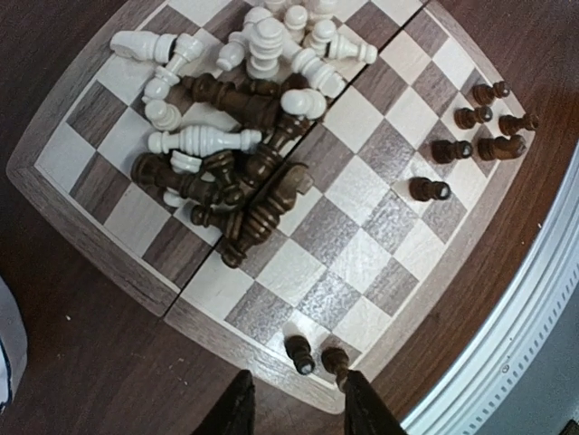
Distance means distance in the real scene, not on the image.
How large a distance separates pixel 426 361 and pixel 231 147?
0.757ft

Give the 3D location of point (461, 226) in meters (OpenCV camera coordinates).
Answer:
(0.115, 0.000, 0.193)

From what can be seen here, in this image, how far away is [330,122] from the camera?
16.5 centimetres

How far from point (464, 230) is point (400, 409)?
0.562 ft

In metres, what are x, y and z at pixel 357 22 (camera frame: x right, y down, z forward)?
(0.038, -0.128, 0.160)

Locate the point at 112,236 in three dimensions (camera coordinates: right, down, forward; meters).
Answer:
(-0.104, 0.006, 0.150)

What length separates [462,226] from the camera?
19.3 centimetres

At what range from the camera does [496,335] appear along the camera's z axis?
248 mm

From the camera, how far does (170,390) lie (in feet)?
0.630

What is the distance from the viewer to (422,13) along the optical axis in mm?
167

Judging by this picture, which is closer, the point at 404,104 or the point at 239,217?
the point at 239,217

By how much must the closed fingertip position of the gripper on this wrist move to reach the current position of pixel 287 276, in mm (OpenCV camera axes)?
(-7, -24, 79)

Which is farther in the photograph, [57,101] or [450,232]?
[450,232]

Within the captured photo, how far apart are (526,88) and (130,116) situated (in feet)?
1.107

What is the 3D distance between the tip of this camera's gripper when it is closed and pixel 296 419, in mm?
160

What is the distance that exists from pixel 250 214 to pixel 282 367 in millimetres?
100

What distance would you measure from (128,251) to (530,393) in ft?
1.542

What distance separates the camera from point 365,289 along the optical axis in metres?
0.183

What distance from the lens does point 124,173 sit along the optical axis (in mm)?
147

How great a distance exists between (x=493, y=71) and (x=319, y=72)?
15.9 cm

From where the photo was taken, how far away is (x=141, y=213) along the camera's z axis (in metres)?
0.152

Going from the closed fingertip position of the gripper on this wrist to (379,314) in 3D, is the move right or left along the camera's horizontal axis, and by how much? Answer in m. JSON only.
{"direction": "right", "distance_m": 0.052}

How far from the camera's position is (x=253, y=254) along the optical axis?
0.545ft

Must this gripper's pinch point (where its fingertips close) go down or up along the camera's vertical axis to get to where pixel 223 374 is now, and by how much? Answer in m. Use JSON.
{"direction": "down", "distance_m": 0.054}
